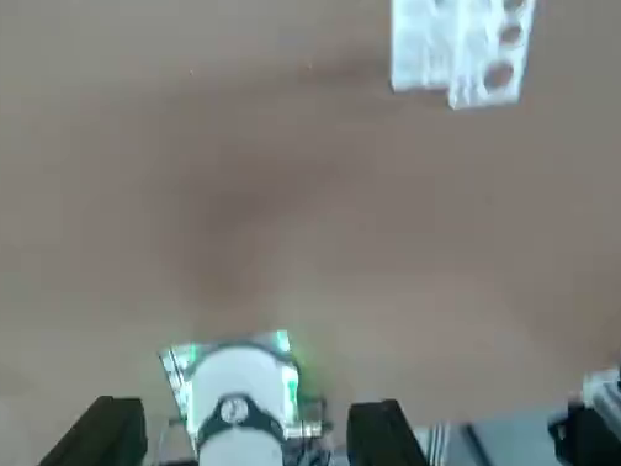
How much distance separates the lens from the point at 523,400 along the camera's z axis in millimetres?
877

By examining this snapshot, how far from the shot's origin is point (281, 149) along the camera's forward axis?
57.7 cm

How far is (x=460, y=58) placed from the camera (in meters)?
0.46

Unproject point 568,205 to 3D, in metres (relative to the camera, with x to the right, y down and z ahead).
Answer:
(0.354, -0.037, 0.677)

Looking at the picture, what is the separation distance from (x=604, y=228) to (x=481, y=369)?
29.5 centimetres

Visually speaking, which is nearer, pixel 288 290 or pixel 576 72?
pixel 576 72

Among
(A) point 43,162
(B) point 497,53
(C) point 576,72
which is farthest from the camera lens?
(C) point 576,72

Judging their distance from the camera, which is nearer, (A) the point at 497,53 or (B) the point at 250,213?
(A) the point at 497,53

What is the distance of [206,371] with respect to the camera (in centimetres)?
68.9

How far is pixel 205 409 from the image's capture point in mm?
627

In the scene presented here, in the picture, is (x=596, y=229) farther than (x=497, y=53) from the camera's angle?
Yes

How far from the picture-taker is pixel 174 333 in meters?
0.69

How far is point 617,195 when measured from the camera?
68.0cm

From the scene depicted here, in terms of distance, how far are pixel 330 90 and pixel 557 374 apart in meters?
0.66

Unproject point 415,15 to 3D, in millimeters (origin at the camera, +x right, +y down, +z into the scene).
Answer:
(110, -229, 520)

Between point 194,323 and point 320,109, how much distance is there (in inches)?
13.95

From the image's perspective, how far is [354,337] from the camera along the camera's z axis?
74.4 centimetres

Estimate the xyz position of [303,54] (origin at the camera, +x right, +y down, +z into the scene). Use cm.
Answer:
(-0.8, -19.3, 52.8)

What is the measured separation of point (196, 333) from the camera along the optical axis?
696 mm

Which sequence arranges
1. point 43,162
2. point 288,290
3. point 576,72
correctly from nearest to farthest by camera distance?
point 43,162 → point 576,72 → point 288,290

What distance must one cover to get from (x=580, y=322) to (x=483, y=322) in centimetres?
17.0

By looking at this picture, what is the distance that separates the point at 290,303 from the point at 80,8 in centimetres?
44.5

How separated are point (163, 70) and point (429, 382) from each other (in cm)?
64.3
